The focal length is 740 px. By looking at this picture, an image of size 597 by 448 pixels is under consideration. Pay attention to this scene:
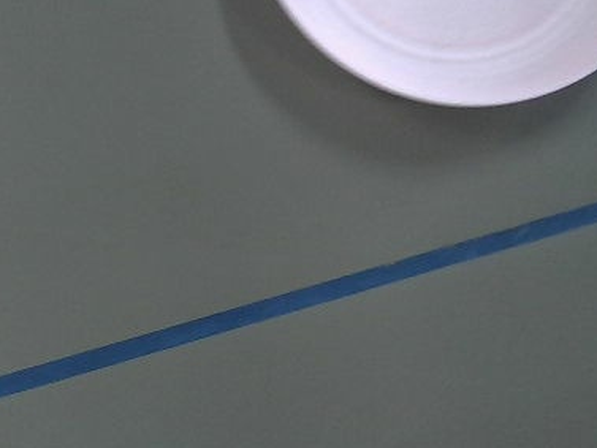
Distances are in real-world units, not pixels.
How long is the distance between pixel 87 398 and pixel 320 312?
127 mm

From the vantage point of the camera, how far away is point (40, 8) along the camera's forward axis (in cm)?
39.4

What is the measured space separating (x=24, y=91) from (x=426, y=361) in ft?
0.847

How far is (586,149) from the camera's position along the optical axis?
40.2 centimetres

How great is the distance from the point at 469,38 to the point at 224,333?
0.204 m

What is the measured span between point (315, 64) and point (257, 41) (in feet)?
0.113

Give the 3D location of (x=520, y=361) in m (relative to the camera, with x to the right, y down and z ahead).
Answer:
(0.114, 0.071, 0.393)

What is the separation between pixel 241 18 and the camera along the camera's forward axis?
0.399 metres

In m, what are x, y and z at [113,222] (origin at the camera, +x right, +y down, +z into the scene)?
(-0.098, -0.001, 0.388)

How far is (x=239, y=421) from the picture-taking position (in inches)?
15.10

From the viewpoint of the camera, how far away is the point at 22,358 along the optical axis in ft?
1.249

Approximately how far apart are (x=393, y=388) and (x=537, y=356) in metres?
0.077

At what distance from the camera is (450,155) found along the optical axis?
0.399 m

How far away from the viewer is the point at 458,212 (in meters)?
0.397

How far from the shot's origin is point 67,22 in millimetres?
394

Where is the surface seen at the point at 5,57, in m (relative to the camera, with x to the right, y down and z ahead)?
(-0.160, -0.091, 0.391)

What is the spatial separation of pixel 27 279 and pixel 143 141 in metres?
0.094

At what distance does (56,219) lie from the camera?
0.387 meters
